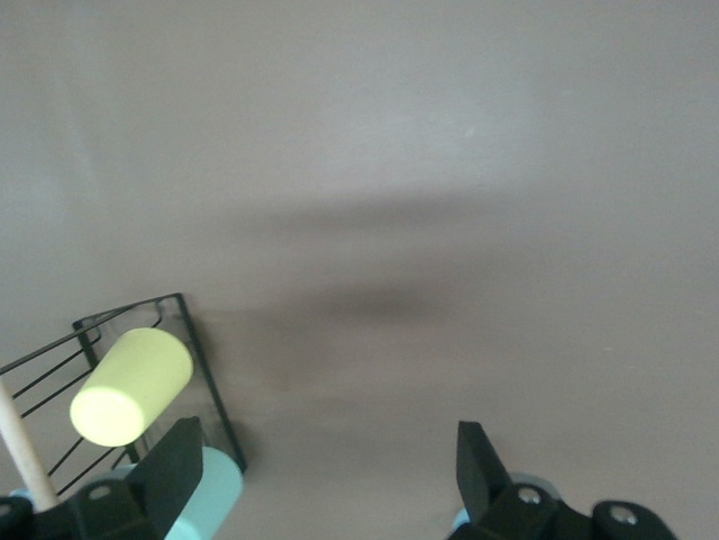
Question: Can you tell how far point (x=279, y=349) is from the camera, in metres? No need to be exact.
Answer: 0.48 m

Question: distance camera point (x=488, y=415)
Use metres. No need to be exact.
Answer: 0.47 m

Question: farther from camera: point (x=580, y=425) or point (x=342, y=53)?
Answer: point (x=580, y=425)

Question: What is the distance between point (x=28, y=515) and point (x=580, y=425), measured point to point, in metres? No need to be exact.
Answer: 0.49 m

